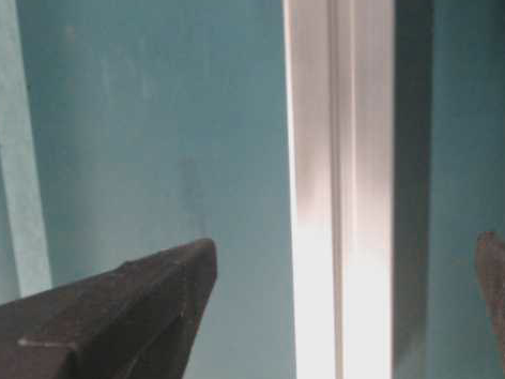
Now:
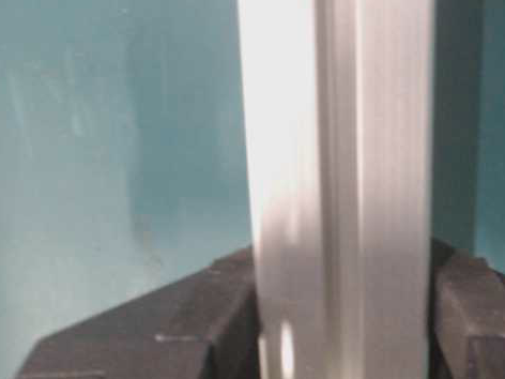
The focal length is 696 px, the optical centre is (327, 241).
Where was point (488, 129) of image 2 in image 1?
[434, 101]
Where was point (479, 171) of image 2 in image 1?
[428, 130]
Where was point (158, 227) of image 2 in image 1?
[207, 163]
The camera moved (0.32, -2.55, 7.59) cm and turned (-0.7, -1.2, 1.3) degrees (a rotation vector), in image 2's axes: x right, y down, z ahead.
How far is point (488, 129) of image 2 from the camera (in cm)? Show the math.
Match in image 1: (434, 101)
Lens distortion: small
Corrected for the turn = (434, 101) rotated by (0.7, 1.2, -1.3) degrees = (446, 89)
Parallax in x = 446 - 488 = -42 px
Pixels from centre = 446 - 327 = 119 px
Depth = (focal length * move right - pixels from centre * move ahead) / parallax = (696 * 0.32 - 119 * 7.59) / (-42) = (222.72 - 903.21) / (-42) = -680.49 / (-42) = 16.2 cm
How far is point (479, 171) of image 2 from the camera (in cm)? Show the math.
Match in image 1: (428, 130)
Lens distortion: small
Corrected for the turn = (428, 130) rotated by (0.7, 1.2, -1.3) degrees = (440, 118)
Parallax in y = 118 - 171 = -53 px
Pixels from centre = 118 - 241 = -123 px
Depth = (focal length * move down - pixels from centre * move ahead) / parallax = (696 * (-2.55) - (-123) * 7.59) / (-53) = (-1774.8 - (-933.57)) / (-53) = -841.23 / (-53) = 15.9 cm
